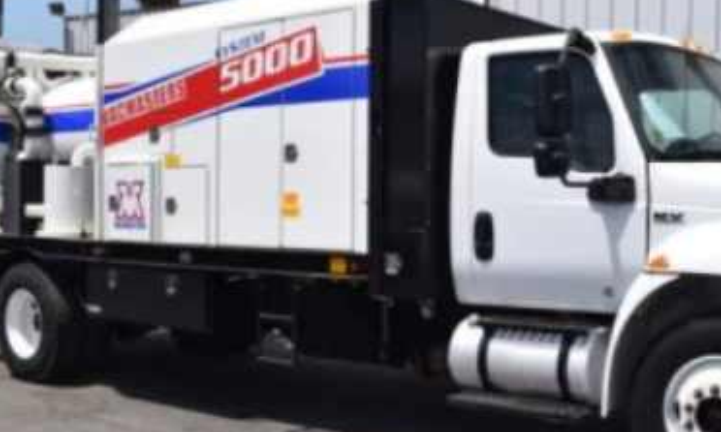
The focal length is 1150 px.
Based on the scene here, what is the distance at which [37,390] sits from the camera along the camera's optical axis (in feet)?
31.0

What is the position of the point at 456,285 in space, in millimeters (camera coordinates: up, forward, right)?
(-420, 6930, 578)

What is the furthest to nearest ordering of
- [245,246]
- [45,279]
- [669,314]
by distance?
[45,279] → [245,246] → [669,314]

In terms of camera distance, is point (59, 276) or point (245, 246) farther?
point (59, 276)

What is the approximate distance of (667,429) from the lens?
583 centimetres

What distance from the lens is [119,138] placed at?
29.9 feet

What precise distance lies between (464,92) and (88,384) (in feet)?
15.1

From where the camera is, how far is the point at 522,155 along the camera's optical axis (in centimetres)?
655

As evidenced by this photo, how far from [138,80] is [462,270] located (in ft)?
11.1

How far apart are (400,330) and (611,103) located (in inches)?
81.8

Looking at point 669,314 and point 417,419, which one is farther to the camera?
point 417,419

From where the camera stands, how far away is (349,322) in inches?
297

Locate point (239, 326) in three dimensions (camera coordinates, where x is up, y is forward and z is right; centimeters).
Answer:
(-81, 854, -88)

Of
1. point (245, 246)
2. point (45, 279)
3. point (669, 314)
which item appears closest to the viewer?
point (669, 314)

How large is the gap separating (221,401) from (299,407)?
26.6 inches

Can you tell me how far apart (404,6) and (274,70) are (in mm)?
1222

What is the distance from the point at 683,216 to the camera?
19.4 ft

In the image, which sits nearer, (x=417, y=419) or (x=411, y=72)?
(x=411, y=72)

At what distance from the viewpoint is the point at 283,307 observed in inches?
314

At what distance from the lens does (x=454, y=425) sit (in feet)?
26.1

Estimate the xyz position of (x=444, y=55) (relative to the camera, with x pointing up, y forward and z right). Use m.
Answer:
(0.97, 6.94, 0.51)

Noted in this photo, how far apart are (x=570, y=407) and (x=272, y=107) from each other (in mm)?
2951

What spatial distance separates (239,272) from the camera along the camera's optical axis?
315 inches
